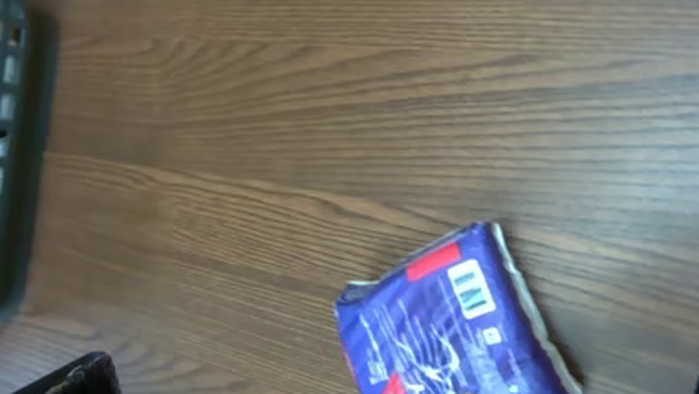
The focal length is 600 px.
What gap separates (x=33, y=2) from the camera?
68.6 centimetres

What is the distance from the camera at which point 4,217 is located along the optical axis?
624mm

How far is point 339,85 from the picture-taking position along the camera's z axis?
484mm

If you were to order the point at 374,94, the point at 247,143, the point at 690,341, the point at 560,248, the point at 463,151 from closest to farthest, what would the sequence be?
the point at 690,341
the point at 560,248
the point at 463,151
the point at 374,94
the point at 247,143

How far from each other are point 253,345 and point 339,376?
0.085m

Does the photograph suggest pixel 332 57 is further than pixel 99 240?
No

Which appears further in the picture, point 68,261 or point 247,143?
point 68,261

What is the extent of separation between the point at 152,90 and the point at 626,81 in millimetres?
428

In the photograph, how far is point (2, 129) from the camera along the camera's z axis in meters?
0.614

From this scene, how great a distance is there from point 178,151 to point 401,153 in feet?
0.744

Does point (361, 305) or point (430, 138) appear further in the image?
point (430, 138)

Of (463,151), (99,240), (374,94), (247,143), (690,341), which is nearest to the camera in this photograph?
(690,341)

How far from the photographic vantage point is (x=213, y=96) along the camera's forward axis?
1.800ft

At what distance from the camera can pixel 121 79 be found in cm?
60.8

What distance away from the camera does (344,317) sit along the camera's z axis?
1.323 feet

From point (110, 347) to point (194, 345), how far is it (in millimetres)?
104

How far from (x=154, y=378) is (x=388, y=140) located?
0.309 meters

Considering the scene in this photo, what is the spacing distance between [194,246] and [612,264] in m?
0.352

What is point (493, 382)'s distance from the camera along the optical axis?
351 mm

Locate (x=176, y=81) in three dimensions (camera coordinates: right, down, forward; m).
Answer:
(-0.162, -0.109, 0.572)

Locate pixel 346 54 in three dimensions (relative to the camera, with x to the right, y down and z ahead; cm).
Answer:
(-0.1, -11.7, 48.3)

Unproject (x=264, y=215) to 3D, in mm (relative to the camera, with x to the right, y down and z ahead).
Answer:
(-70, 15, 511)

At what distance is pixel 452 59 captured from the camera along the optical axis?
1.433 feet
